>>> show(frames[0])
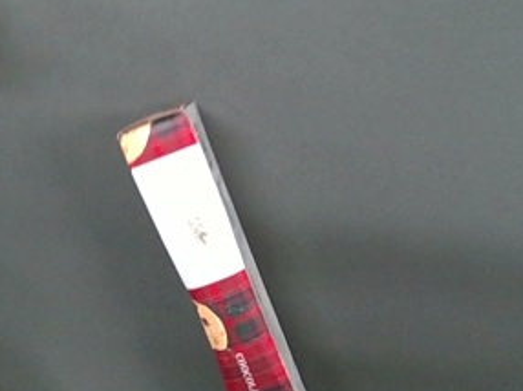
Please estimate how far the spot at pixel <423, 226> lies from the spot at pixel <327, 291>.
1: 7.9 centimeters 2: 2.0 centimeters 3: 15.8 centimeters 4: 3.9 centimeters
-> 1
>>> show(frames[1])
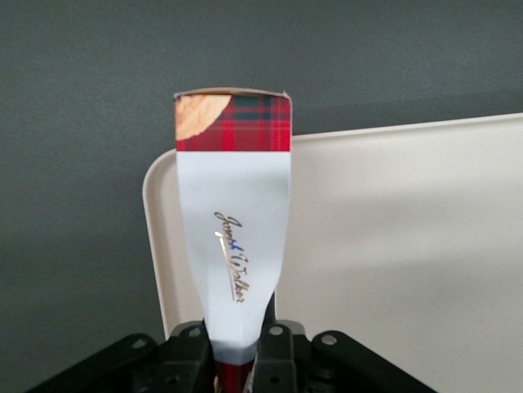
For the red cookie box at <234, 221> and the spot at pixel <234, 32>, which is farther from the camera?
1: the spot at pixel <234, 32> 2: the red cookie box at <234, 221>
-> 1
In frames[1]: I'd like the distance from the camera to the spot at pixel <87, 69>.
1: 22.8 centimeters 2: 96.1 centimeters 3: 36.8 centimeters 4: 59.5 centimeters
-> 1
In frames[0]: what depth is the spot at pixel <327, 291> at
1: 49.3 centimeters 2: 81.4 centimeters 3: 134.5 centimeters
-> 1
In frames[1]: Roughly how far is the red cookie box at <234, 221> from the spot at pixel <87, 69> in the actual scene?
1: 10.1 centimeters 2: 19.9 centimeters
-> 2
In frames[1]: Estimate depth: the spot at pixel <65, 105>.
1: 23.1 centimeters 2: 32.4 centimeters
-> 1
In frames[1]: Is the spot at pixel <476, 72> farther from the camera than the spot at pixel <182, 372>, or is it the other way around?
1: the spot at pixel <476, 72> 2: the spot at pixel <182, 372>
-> 1
